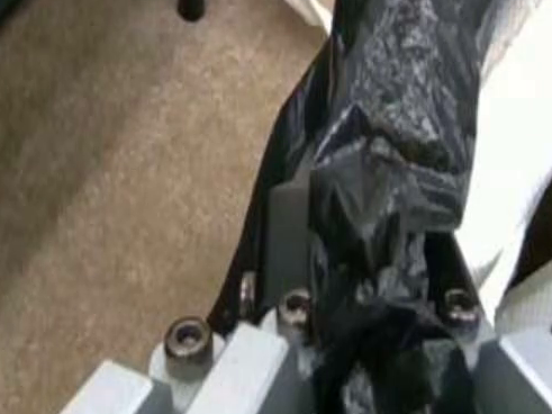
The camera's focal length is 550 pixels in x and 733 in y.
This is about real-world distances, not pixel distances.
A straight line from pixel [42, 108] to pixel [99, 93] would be 5 centimetres long.
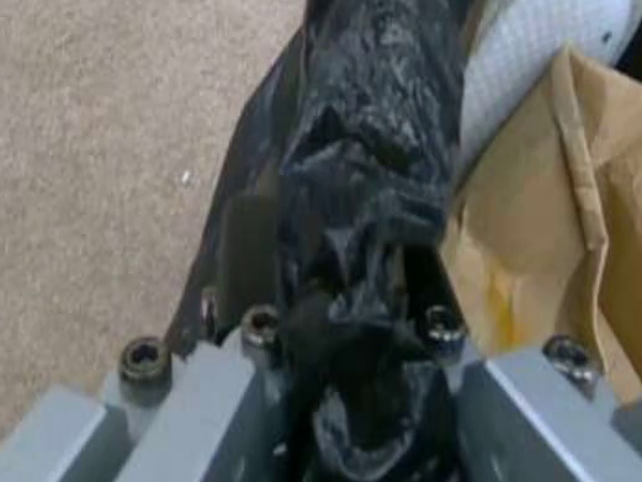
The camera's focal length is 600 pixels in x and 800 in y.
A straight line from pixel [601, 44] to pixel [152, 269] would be 27 centimetres long.
